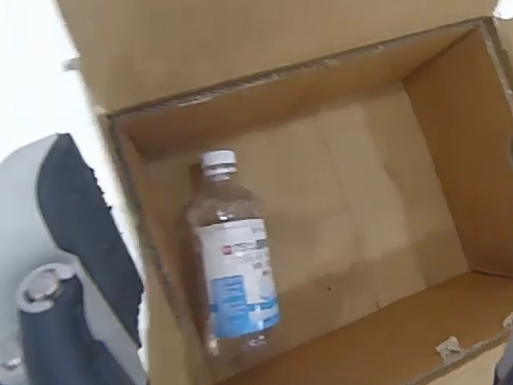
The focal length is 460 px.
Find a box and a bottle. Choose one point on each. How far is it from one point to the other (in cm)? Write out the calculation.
Box: pixel (311, 25), depth ≈ 30.0 cm
Bottle: pixel (225, 222), depth ≈ 38.5 cm
Offset in the image plane ≈ 15.9 cm
Depth offset = 38.5 − 30.0 = 8.5 cm
Total distance = √(offset in the image plane² + depth offset²) = √(15.9² + 8.5²) = 18.0 cm
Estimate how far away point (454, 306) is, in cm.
40.8
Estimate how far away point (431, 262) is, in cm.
48.9
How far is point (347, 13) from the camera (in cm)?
30.6
